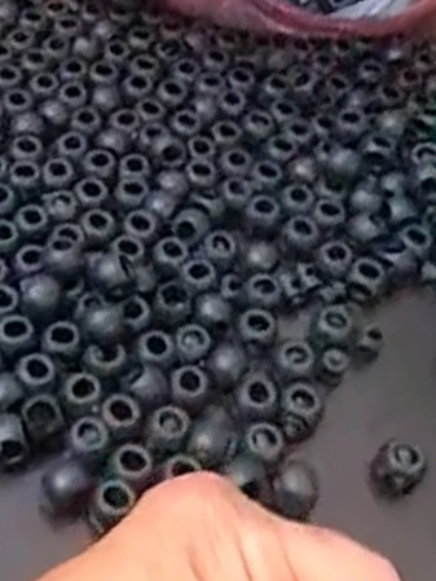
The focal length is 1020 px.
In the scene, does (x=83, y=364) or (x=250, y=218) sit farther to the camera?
(x=250, y=218)

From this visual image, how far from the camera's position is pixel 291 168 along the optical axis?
0.412 metres

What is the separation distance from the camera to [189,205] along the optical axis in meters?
0.388

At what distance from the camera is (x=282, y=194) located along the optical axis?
0.404 meters

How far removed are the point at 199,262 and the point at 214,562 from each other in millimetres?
155

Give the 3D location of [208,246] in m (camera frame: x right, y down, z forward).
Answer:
(-0.003, -0.016, 0.382)

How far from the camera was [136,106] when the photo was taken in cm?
41.7

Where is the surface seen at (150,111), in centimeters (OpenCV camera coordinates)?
(-2.8, -7.4, 41.6)

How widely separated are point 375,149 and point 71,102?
0.125 m

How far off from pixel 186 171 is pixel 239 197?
2.3cm

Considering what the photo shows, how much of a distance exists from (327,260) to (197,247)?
5.0 cm

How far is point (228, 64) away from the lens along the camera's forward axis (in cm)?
44.6

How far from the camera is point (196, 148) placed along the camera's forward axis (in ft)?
1.340

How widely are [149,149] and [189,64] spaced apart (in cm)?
5.9

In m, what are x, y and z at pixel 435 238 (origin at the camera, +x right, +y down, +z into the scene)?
(0.083, -0.021, 0.404)

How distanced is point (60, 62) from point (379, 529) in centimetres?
22.4

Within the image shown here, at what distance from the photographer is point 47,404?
330 mm

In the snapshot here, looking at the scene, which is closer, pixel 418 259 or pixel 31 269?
pixel 31 269

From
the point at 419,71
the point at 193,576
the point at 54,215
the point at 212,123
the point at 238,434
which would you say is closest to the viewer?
the point at 193,576

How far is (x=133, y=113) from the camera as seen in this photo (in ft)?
1.358

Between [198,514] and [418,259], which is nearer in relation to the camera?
[198,514]

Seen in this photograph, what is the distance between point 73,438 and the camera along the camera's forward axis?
0.326 m

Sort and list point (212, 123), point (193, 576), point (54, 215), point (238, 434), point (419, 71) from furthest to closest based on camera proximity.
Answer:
point (419, 71), point (212, 123), point (54, 215), point (238, 434), point (193, 576)
